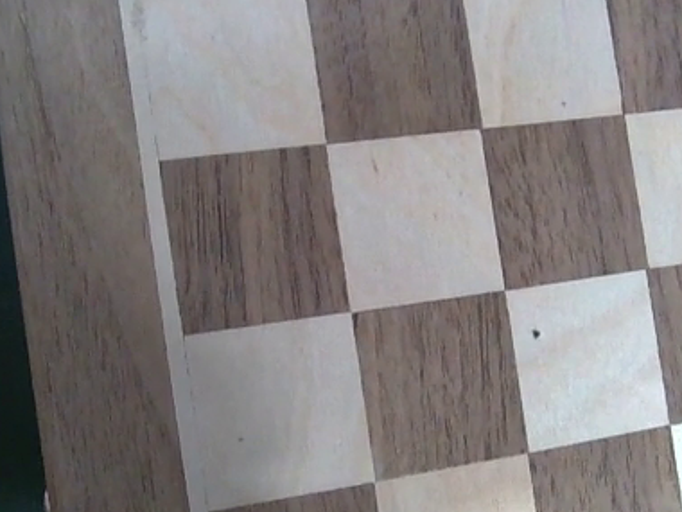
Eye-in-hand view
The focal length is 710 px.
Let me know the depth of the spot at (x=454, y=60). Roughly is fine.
The spot at (x=454, y=60) sits about 5 inches away.
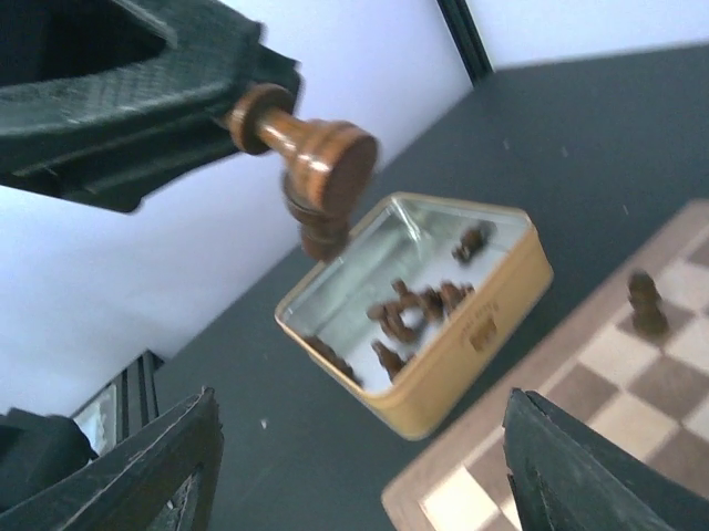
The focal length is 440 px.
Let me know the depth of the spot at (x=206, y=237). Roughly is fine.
The spot at (x=206, y=237) sits about 26 inches away.
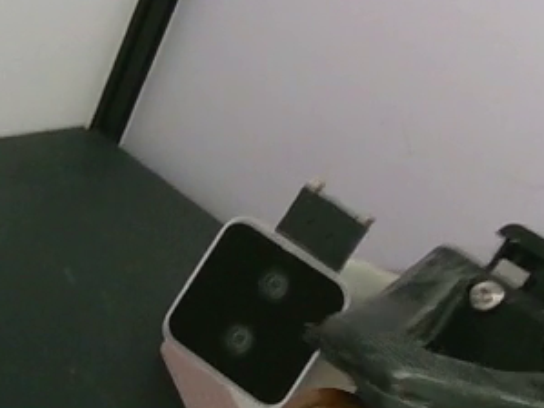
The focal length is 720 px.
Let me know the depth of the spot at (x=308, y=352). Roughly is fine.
The spot at (x=308, y=352) sits about 8 inches away.
